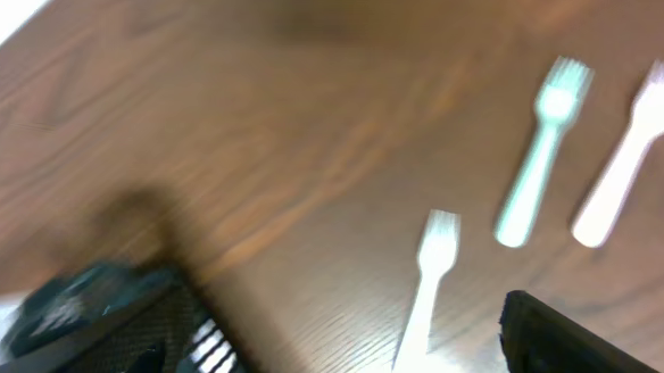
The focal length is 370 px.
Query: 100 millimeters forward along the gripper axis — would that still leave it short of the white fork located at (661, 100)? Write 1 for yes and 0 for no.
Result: 1
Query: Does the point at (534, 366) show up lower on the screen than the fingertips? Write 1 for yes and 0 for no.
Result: 1
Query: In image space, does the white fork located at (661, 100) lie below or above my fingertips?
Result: above
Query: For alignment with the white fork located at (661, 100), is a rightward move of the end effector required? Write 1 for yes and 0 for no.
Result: 1
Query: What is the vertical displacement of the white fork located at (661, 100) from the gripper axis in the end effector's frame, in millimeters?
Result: 6 millimeters up
